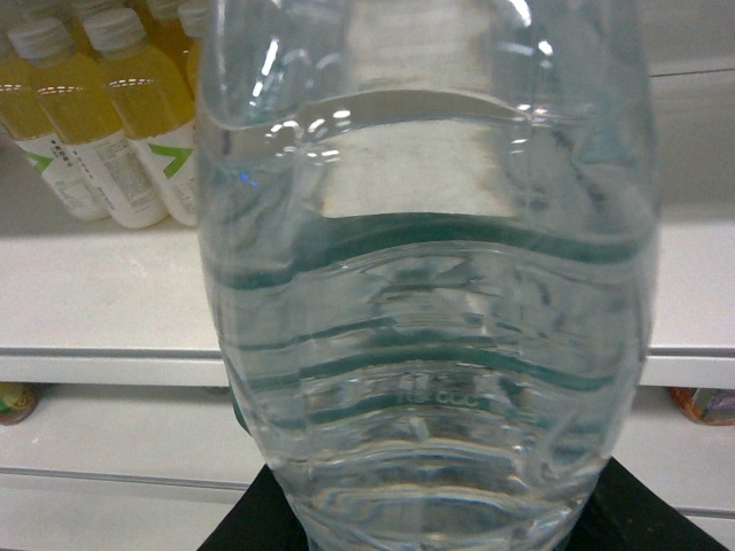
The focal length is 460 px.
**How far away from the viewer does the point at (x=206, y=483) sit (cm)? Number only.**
59.0

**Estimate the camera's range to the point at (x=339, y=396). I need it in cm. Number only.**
8.3

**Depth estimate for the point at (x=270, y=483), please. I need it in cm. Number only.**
7.9

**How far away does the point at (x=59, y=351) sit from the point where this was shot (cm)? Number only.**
37.9

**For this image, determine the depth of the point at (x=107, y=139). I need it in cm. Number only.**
39.8

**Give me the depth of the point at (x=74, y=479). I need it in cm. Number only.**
62.4

